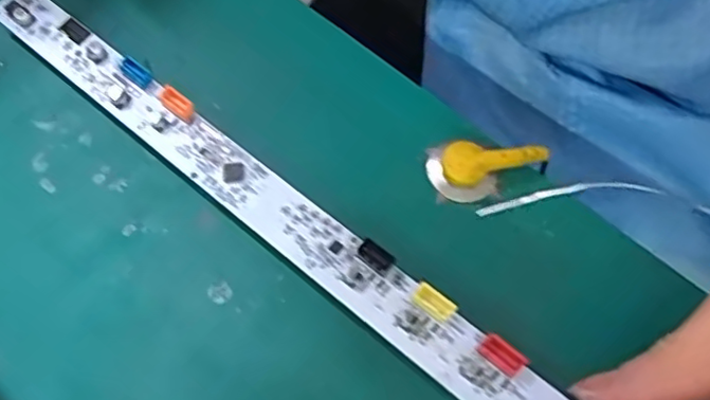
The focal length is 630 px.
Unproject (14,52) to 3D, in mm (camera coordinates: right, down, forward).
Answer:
(-149, -65, 253)

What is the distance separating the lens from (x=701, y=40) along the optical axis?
0.32m

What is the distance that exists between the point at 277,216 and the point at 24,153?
0.11 meters

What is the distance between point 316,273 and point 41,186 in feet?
0.37

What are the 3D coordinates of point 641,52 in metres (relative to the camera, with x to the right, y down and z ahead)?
(0.134, -0.071, 0.322)

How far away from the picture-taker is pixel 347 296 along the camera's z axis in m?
0.21

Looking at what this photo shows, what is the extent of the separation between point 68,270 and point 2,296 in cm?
2.4

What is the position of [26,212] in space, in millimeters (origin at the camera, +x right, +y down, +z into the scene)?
(-126, 5, 226)

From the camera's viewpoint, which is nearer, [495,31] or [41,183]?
[41,183]

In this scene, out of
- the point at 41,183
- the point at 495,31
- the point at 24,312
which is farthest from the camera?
the point at 495,31

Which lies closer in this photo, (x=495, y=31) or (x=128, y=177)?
(x=128, y=177)

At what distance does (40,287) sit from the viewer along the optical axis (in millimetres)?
214

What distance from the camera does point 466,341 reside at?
210 millimetres

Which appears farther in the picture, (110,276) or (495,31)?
(495,31)

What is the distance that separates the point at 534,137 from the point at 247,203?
8.46 inches

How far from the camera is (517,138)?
381 mm

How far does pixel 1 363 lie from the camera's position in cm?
20.0

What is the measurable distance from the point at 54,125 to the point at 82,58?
1.17 inches

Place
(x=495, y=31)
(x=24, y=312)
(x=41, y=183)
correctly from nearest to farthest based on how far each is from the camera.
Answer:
(x=24, y=312) → (x=41, y=183) → (x=495, y=31)

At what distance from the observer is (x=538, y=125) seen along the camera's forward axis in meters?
0.38

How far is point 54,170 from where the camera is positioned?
23.3 centimetres

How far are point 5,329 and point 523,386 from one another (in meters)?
0.17

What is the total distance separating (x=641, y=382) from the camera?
199 millimetres
